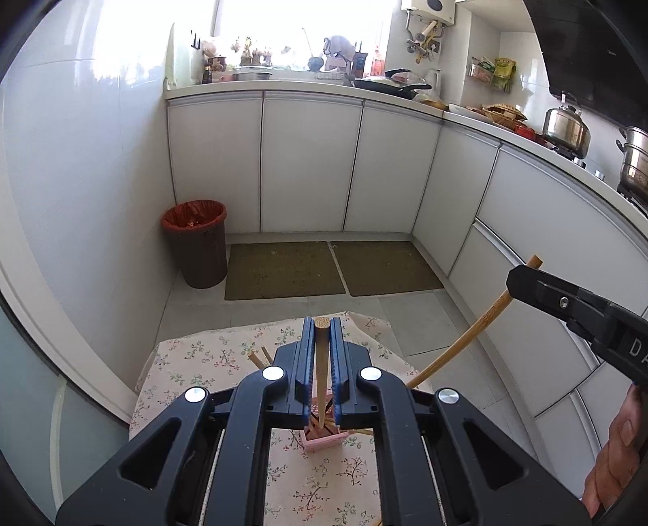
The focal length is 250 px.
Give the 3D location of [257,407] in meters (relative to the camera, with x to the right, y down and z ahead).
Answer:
(-0.020, 0.042, 0.063)

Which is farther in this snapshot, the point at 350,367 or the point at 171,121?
the point at 171,121

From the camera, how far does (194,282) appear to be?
3.089ft

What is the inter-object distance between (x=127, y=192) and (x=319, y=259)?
0.87 meters

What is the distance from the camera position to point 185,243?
2.630 ft

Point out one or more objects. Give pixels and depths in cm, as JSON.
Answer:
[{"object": "pan", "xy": [389, 85], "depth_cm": 92.8}, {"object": "floral-cloth table", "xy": [195, 356], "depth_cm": 45.0}, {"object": "small pink holder", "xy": [322, 439], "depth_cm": 28.1}, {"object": "red liner", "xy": [193, 215], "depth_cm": 94.7}, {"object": "bamboo utensil handle", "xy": [322, 364], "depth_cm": 12.2}]

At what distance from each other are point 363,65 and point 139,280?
1586 mm

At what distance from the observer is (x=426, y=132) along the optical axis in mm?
974

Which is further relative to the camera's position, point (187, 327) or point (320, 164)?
point (320, 164)

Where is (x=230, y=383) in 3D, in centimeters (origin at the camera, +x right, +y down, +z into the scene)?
(-18.0, 23.1, 42.0)

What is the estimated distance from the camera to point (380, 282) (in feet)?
3.65

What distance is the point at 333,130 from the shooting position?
3.026 ft

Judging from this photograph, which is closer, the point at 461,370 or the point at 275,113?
the point at 461,370

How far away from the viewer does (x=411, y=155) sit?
1043 millimetres

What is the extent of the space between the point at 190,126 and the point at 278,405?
3.490ft

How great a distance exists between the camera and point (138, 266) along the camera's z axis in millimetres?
651

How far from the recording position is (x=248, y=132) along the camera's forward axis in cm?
86.1

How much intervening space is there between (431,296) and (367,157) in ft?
2.27
